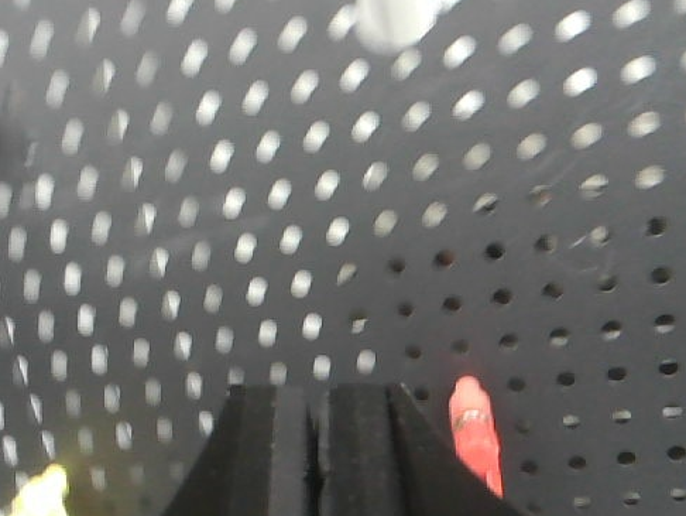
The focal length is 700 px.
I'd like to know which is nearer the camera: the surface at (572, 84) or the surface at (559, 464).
It looks like the surface at (572, 84) is nearer.
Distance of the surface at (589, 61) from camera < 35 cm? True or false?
True.
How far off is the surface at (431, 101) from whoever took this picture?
Around 21.7 cm.
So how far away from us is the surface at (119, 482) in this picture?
About 27.7 cm from the camera.
